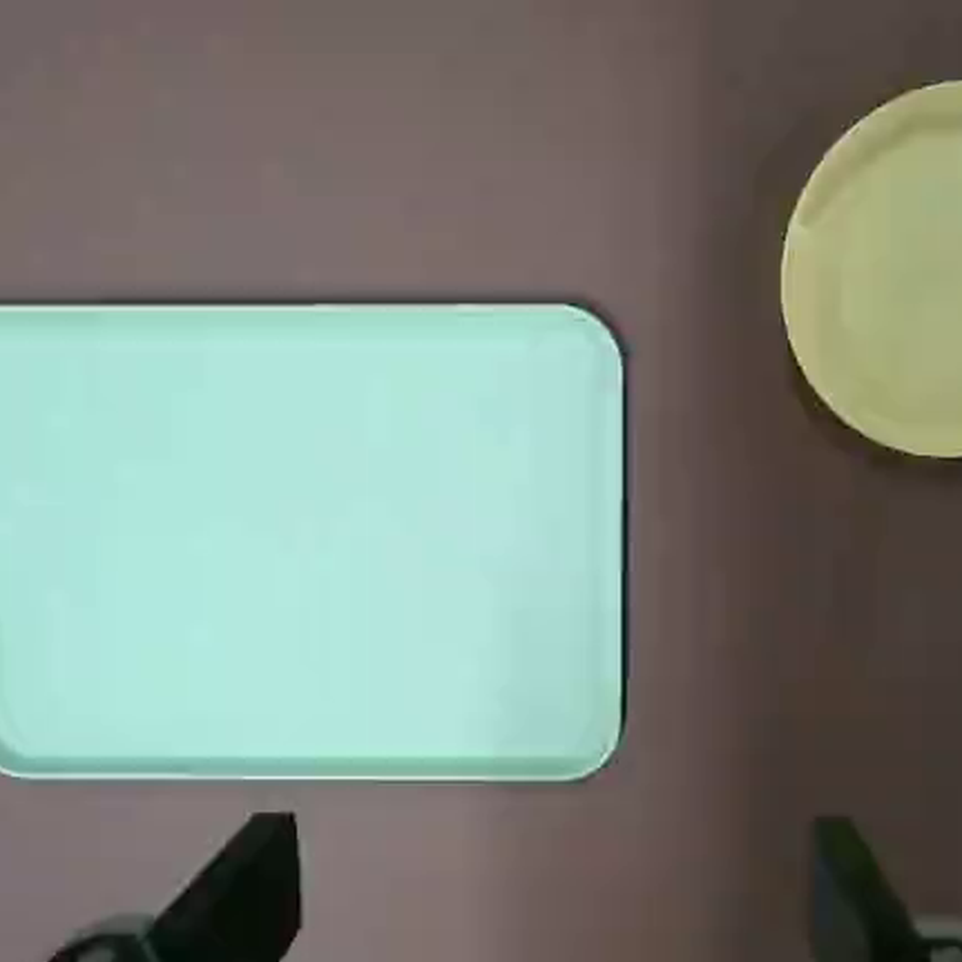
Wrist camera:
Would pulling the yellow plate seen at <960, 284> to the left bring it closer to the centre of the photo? yes
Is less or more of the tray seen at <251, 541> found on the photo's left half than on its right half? more
